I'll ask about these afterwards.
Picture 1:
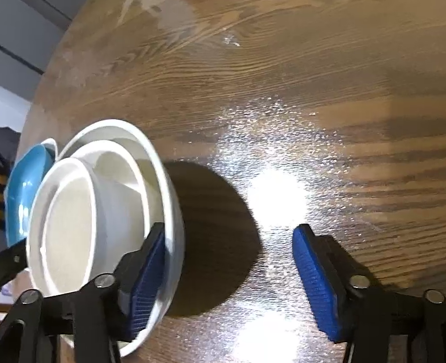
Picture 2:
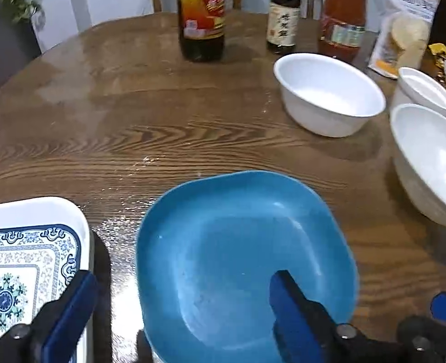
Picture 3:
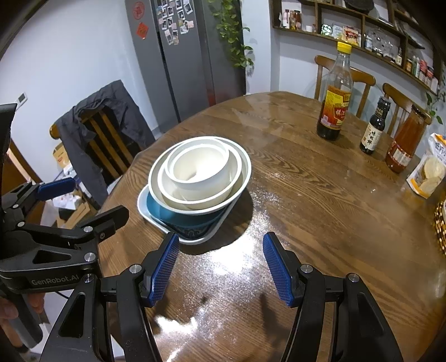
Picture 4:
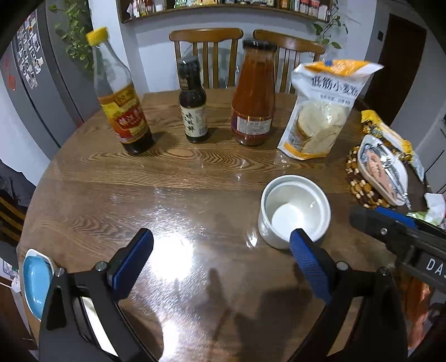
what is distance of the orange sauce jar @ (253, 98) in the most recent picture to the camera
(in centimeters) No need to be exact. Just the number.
23
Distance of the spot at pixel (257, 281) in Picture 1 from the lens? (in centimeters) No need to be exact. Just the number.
14
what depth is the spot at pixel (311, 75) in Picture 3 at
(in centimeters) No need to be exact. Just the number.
99
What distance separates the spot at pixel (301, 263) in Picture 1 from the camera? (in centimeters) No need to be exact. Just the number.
11
